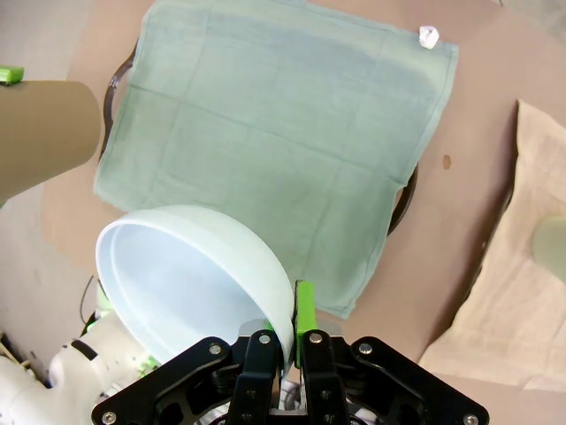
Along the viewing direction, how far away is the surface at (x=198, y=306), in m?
0.171
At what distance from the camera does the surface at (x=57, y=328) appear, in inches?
69.6
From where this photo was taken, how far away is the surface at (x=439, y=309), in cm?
36.9
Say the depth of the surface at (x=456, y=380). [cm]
37.8
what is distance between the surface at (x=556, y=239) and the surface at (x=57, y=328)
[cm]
255.9
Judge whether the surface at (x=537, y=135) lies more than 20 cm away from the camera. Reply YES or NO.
YES
